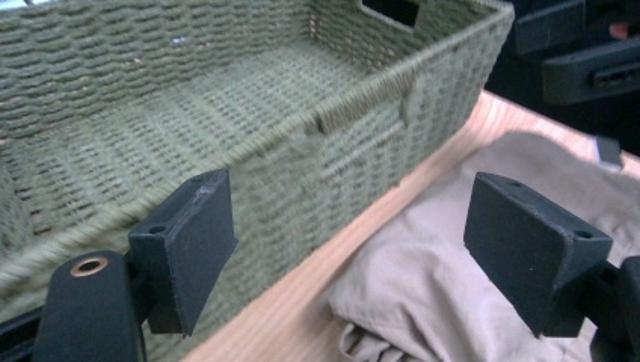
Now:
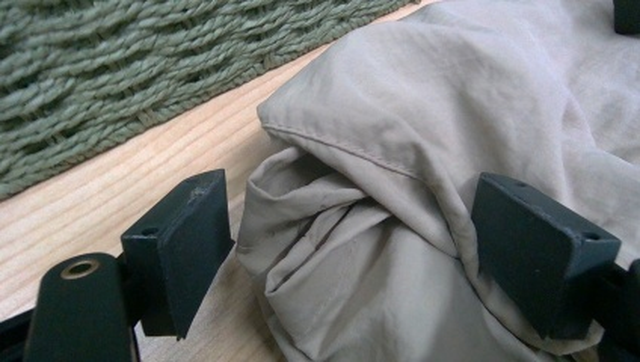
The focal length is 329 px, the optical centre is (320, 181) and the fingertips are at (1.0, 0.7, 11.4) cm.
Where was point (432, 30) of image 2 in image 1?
[413, 246]
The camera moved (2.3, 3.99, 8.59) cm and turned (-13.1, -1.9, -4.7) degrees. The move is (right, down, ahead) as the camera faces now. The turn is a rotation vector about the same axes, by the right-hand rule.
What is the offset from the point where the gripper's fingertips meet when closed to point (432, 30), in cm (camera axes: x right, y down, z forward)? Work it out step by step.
Match in image 1: (413, 246)
Lens distortion: small
Without the rotation = (413, 246) rotated by (13.1, 1.9, 4.7) degrees = (420, 178)
Shift in y = 178 - 30 = 148 px
Pixels from centre = 178 - 181 = -3 px
Depth = (focal length * move down - pixels from centre * move ahead) / shift = (329 * 3.99 - (-3) * 8.59) / 148 = (1312.71 - (-25.77)) / 148 = 1338.48 / 148 = 9.0 cm
Right of the camera = (x - centre x) * depth / focal length = (432 - 320) * 9.0 / 329 = 3.1 cm
Down from the camera = (y - centre y) * depth / focal length = (30 - 181) * 9.0 / 329 = -4.1 cm
Offset = (right, down, depth) - fingertips = (3.1, -4.1, 9.0) - (1.0, 0.7, 11.4) = (2.1, -4.8, -2.4) cm
Between the fingers? no
